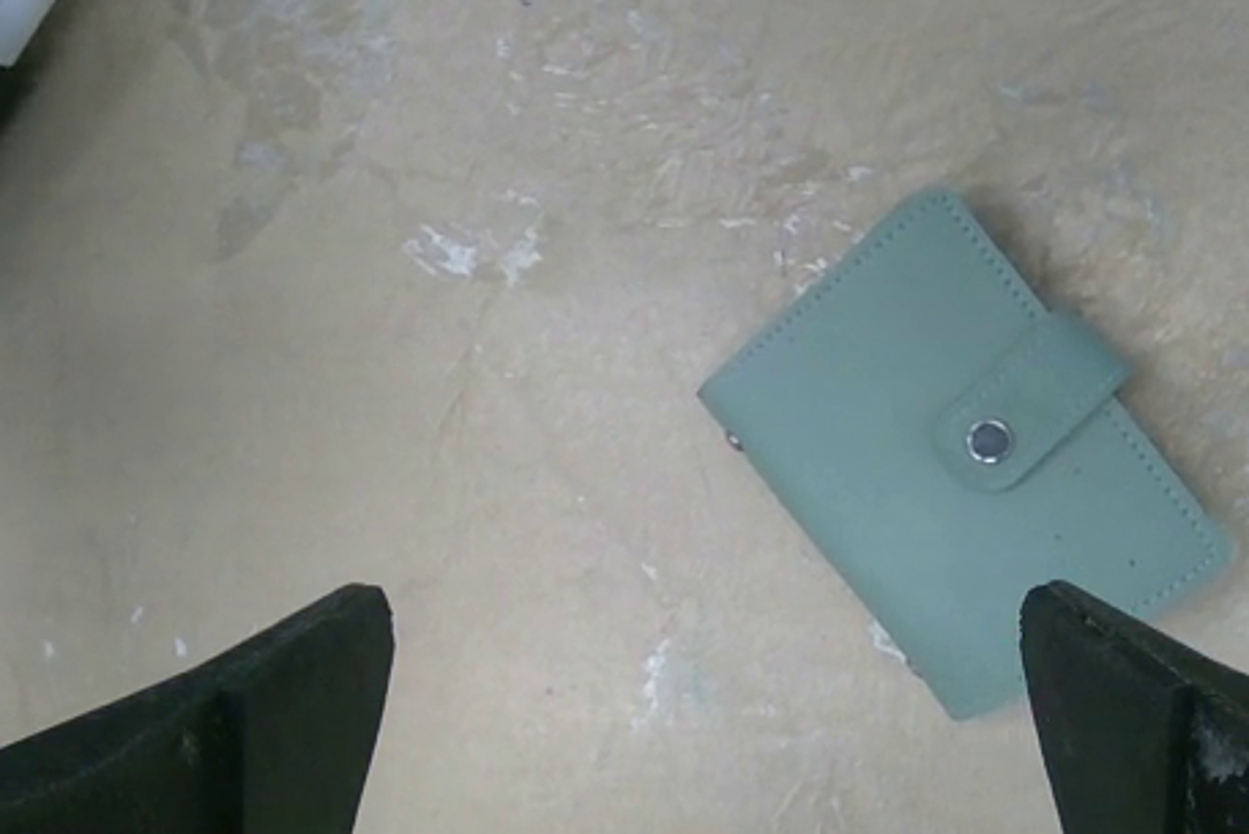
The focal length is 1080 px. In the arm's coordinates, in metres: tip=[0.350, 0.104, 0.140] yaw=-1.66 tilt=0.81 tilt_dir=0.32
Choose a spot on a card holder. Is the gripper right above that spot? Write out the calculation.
Card holder: pixel (966, 452)
Spot straight below the gripper: (895, 482)
Gap right in the picture ≈ 0.017 m
Gap up in the picture ≈ 0.009 m
Picture right, in the arm's axes = (cos(yaw), sin(yaw)) = (cos(-1.66), sin(-1.66)) = (-0.089, -0.996)
Picture up, in the arm's axes = (-sin(yaw), cos(yaw)) = (0.996, -0.089)
Move = gap right * picture right + gap up * picture up = 0.017 * (-0.089, -0.996) + 0.009 * (0.996, -0.089) = (0.007, -0.018) m
Target = tip + move = (0.350, 0.104) + (0.007, -0.018) = (0.357, 0.086) m
Length of the move = sqrt(0.007^2 + (-0.018)^2) = 0.019 m
Lined up (within 0.02 m)? 0.019 < 0.02, so yes
